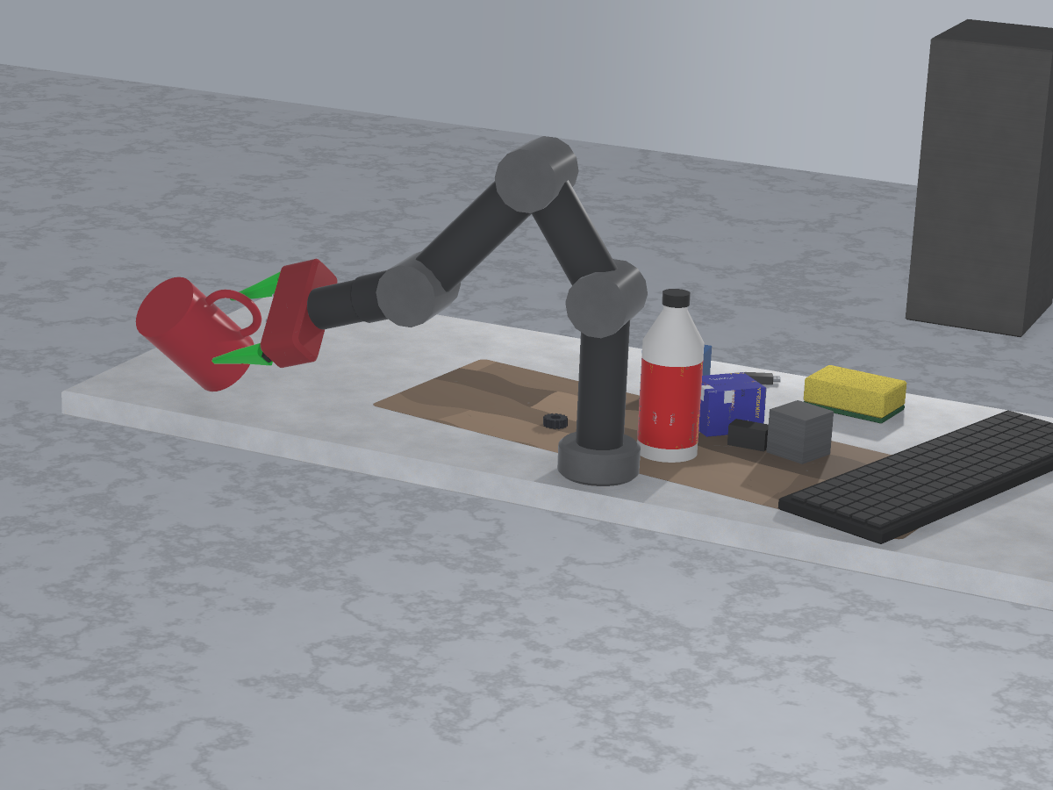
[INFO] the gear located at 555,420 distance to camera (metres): 2.67
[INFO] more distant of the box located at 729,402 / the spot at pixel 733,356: spot at pixel 733,356
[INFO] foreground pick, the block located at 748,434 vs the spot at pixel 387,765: block located at 748,434
